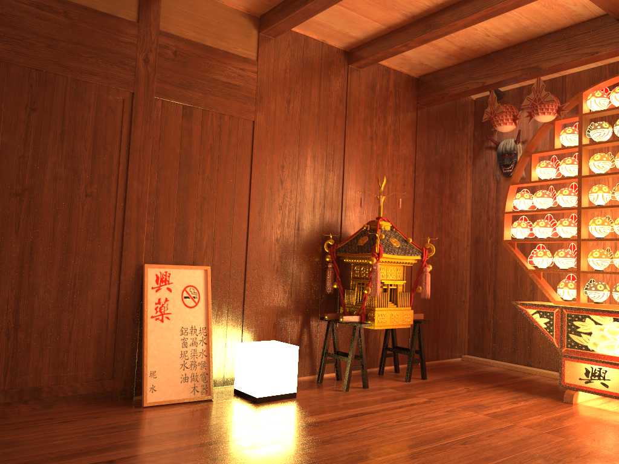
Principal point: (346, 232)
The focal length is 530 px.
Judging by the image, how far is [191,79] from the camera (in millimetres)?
3372

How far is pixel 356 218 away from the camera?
167 inches

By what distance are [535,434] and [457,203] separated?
2.64m

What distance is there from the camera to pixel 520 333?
15.4 feet

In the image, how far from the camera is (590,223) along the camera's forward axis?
365 cm

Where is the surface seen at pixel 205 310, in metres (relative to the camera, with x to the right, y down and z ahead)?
(-0.87, 0.48, 3.28)

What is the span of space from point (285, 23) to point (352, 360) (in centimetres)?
228

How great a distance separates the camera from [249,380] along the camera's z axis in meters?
3.20

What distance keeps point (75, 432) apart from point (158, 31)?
228cm

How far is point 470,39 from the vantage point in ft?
12.9

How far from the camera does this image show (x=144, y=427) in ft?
8.52

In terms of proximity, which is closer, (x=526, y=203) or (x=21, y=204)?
(x=21, y=204)

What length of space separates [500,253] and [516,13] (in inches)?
85.0

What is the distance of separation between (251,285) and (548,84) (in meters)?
3.10

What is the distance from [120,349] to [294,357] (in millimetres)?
1002

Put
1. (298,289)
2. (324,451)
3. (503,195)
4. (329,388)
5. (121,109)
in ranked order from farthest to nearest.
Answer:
1. (503,195)
2. (298,289)
3. (329,388)
4. (121,109)
5. (324,451)

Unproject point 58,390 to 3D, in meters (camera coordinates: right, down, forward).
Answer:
(-1.54, 0.84, 2.85)

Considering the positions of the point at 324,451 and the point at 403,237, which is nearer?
the point at 324,451

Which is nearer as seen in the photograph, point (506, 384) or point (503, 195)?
point (506, 384)

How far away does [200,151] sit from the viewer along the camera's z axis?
11.2 ft

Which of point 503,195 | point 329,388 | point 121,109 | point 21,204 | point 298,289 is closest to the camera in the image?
point 21,204

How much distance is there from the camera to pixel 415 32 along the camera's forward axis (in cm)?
367

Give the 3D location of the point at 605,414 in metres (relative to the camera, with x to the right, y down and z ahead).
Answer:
(1.56, 1.10, 3.22)
